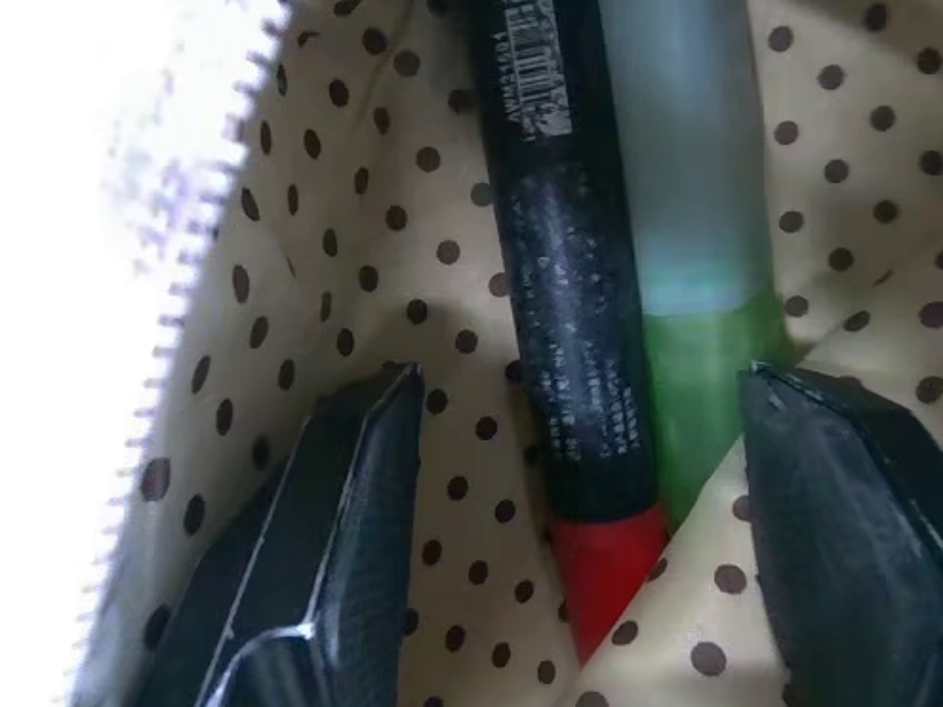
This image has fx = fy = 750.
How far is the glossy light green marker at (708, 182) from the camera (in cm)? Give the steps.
Actual span ≈ 1.8 cm
Endpoints: (627, 193), (763, 176)
Apparent span = √((763 - 627)² + (193 - 176)²) = 137 px
Distance from the camera = focal length · actual span / apparent span = 750 · 1.8 / 137 = 9.9 cm
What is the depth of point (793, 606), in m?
0.083
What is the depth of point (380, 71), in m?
0.102
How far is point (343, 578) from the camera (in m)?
0.064
